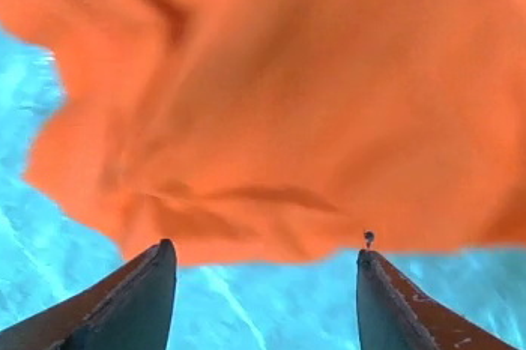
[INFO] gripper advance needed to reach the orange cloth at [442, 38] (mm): 105
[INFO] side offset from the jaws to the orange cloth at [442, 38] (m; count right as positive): +0.063
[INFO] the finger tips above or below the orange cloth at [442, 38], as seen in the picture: below
